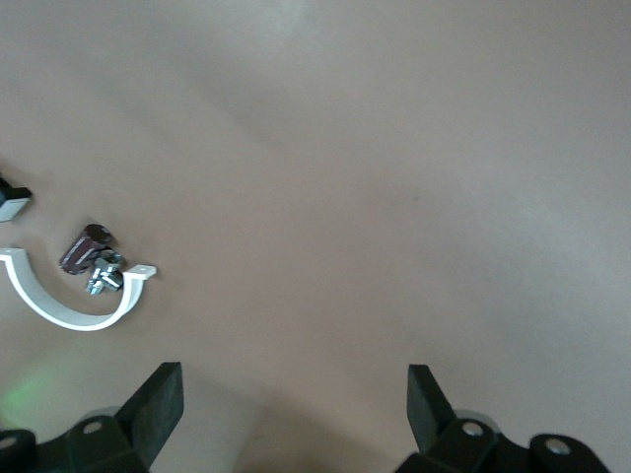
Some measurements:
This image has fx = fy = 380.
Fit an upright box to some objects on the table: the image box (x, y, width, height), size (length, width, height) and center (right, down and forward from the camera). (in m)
1. dark brown cylindrical capacitor: [59, 224, 53, 51], [0.063, 0.030, 0.027], [-0.263, 0.016, 0.441] m
2. silver metal connector: [86, 249, 38, 47], [0.060, 0.037, 0.019], [-0.244, 0.046, 0.453] m

